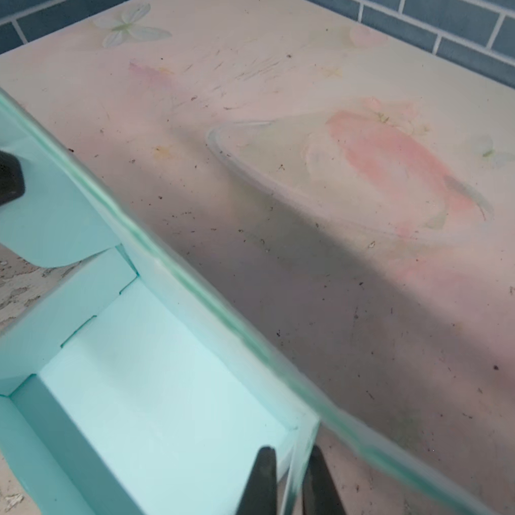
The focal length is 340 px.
The lateral move that lines the hand up with the box at x=158, y=397 is 76 mm to the left.
